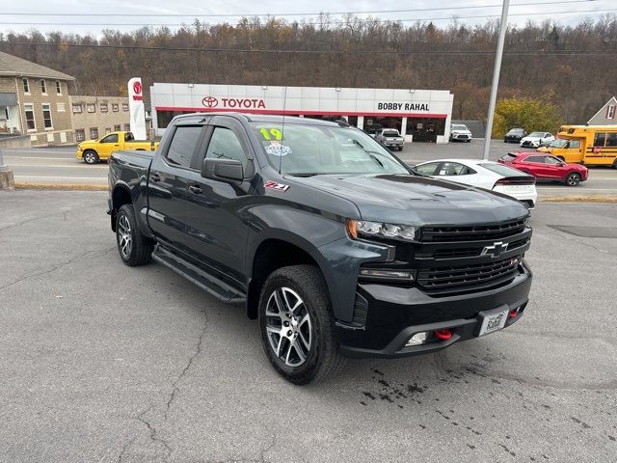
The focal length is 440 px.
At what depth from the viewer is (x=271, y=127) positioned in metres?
3.96

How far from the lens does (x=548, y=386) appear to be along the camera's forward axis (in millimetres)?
3395

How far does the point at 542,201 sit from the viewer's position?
1440 centimetres

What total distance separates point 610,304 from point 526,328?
1540mm

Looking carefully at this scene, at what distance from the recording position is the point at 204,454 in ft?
8.31

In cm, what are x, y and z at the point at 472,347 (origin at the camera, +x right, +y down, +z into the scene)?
(147, 104, 398)

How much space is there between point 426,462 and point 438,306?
0.89 metres

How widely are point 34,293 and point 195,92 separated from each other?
45147 mm

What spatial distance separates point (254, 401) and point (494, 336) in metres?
2.44

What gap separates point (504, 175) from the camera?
10359 mm

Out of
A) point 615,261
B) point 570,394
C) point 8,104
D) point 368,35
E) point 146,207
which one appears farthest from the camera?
point 368,35

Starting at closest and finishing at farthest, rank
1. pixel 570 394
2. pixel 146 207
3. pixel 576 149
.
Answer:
pixel 570 394
pixel 146 207
pixel 576 149

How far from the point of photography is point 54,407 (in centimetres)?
289

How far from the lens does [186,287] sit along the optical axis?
5.21 meters

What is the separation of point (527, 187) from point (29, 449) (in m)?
10.6

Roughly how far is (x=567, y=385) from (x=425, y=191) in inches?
74.2

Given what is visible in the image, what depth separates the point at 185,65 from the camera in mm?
65062

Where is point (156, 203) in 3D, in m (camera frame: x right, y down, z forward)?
(-1.68, -0.31, 4.91)

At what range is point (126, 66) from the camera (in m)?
76.9

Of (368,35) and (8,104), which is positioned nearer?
(8,104)

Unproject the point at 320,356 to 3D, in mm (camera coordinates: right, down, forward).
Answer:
(80, 829, 2945)

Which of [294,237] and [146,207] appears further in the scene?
[146,207]
